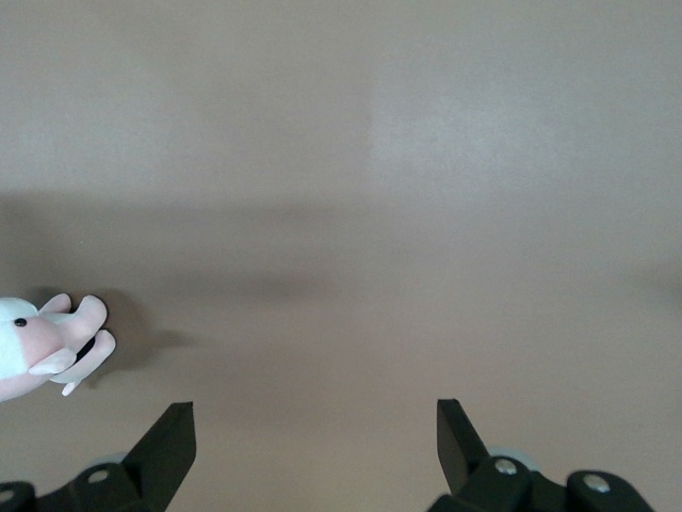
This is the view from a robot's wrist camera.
Pixel 584,178 has a depth from the camera of 50 centimetres.
In camera coordinates, the puppy plush seen at 48,347 has a depth of 48 centimetres.
The distance of the puppy plush seen at 48,347 from pixel 75,78 is about 34 centimetres.
The camera is separated from pixel 195,212 by 55 centimetres.
Pixel 195,212 lies at a distance from pixel 599,368 of about 58 centimetres.
